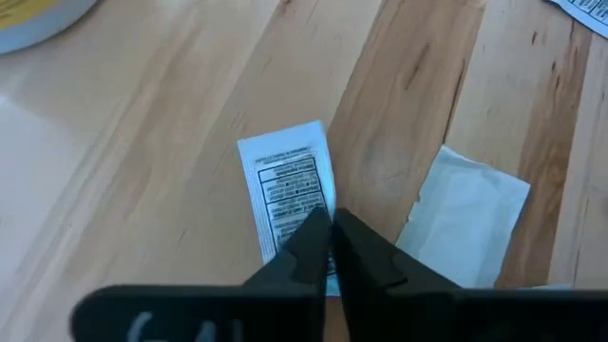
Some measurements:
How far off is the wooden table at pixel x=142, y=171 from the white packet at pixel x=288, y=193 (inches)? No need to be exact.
2
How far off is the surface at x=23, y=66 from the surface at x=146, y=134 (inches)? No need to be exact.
2
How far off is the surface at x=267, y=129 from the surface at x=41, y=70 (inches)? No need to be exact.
4
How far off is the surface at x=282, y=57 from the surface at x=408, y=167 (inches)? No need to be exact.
2
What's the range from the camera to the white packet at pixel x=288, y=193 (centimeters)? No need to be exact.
10
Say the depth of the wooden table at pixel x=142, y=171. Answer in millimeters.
101
